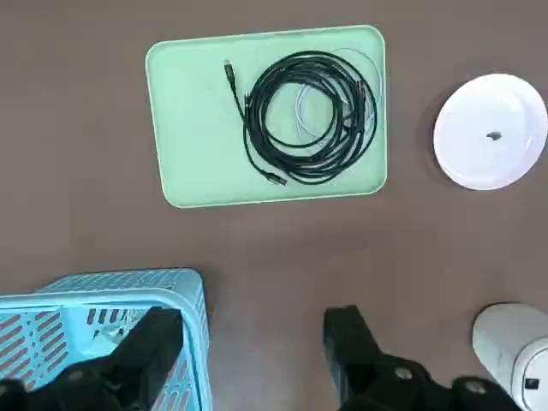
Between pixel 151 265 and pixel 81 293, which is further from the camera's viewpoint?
pixel 151 265

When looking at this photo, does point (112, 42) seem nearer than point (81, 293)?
No

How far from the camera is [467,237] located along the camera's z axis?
0.584 meters

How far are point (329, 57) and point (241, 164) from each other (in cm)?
22.1

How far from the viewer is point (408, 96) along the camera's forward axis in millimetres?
538

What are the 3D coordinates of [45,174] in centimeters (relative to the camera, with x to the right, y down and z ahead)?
(-39.5, -6.0, 56.1)

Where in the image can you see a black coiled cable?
(307, 116)

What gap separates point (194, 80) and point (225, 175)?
0.527ft

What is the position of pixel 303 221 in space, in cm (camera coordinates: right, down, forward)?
(4.7, 2.1, 57.8)

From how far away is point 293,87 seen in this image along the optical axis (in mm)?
535

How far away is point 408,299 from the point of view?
60.7 centimetres

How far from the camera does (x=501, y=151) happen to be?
0.552 m

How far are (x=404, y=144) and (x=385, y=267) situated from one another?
0.219 meters

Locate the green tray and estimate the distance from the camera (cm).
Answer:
[189, 128], 54.7 cm

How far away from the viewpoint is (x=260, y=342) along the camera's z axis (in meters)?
0.623

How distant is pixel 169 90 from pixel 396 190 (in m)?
0.414

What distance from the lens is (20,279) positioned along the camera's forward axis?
0.598m

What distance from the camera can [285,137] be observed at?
55.0 cm

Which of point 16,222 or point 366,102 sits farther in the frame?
point 16,222
